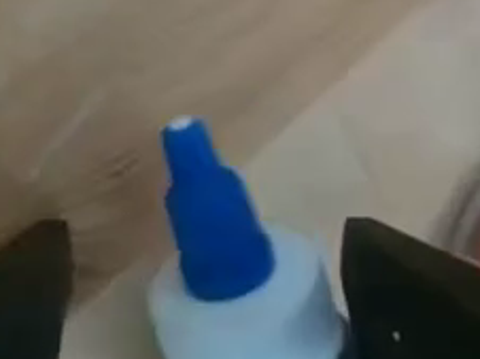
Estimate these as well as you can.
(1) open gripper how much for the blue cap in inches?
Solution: ~0.4 inches
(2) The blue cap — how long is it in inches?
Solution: ~1.0 inches
